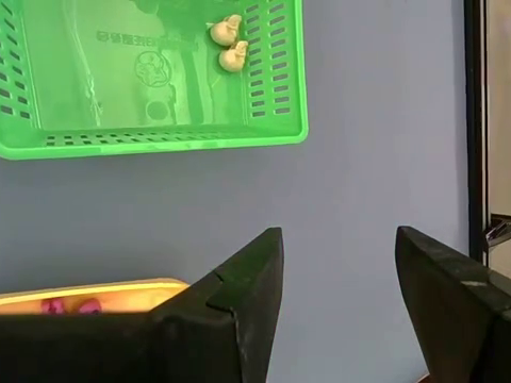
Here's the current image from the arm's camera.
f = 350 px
For the jaws to reach the green basket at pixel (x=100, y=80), they need to travel 12.8 cm to the left, 4.6 cm up and 11.0 cm forward.
With respect to the gripper tips, the lateral displacement of the yellow tray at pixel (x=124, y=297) is 11.8 cm to the left.
Along the camera's viewing axis, the yellow tray is 20.4 cm out.
To aim directly at the yellow tray, the end effector must shift, in its own camera frame, down.
